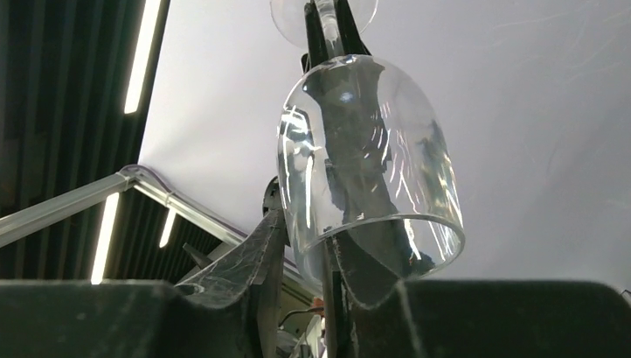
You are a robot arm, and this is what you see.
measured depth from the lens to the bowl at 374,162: 13 cm
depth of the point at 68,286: 3 cm
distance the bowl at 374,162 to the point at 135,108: 250 cm
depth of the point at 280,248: 13 cm
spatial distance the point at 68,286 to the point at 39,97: 213 cm
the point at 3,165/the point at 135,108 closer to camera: the point at 3,165
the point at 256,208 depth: 77 cm
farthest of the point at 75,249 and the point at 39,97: the point at 75,249
